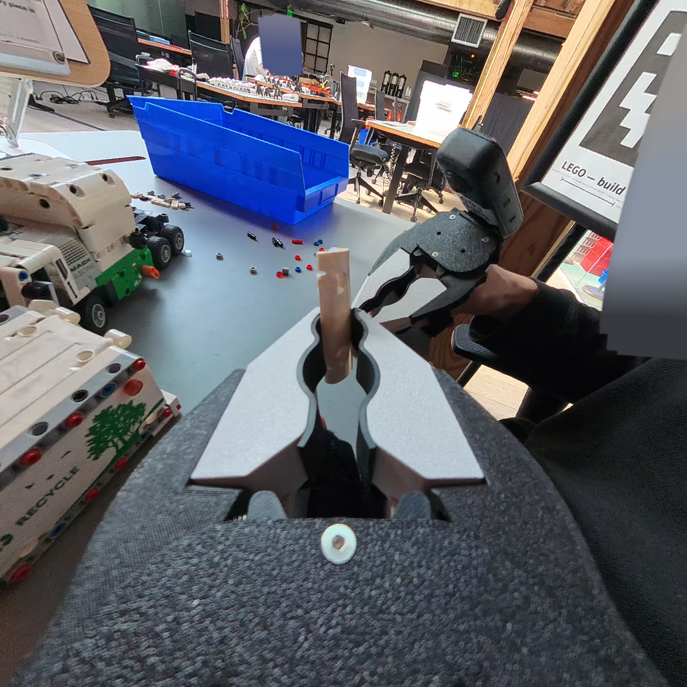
The actual distance between pixel (47, 605) and pixel (253, 336) is close to 184 mm.
The range from the camera to pixel (441, 225) is 266 mm.
Looking through the camera, pixel (253, 336) is about 257 mm away.
